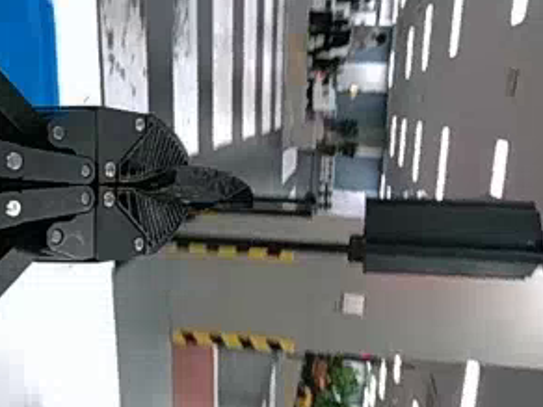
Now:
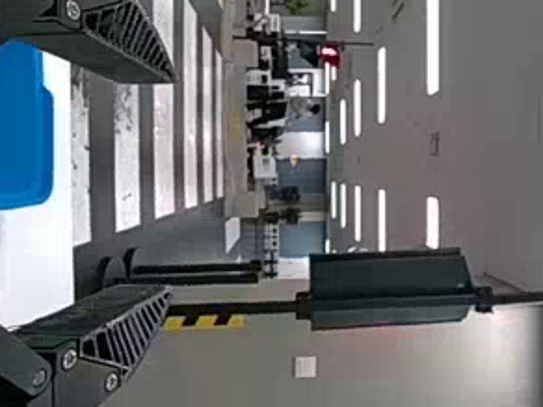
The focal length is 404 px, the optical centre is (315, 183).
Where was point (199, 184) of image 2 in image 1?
[258, 114]
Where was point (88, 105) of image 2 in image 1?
[145, 27]
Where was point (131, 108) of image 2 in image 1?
[189, 31]
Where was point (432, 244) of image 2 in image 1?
[496, 193]
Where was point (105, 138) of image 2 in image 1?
[163, 64]
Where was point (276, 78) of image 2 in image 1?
[340, 2]
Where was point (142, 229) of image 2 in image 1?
[200, 158]
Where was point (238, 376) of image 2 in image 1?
[288, 305]
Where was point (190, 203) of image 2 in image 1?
[248, 133]
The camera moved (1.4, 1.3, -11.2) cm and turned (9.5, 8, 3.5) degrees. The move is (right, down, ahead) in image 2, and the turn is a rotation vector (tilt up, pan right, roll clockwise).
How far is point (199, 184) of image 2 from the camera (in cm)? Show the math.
Match in image 1: (258, 114)
Lens distortion: small
Corrected for the turn = (258, 114) rotated by (-9.5, -8, -3.5) degrees = (198, 186)
Shift in y = 186 - 184 = 2 px, too small to triangulate
Depth: about 468.4 cm
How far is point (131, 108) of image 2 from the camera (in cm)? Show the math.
Match in image 1: (189, 31)
Lens distortion: small
Corrected for the turn = (189, 31) rotated by (-9.5, -8, -3.5) degrees = (124, 107)
Shift in x = 124 - 131 = -7 px, too small to triangulate
Depth: about 266.4 cm
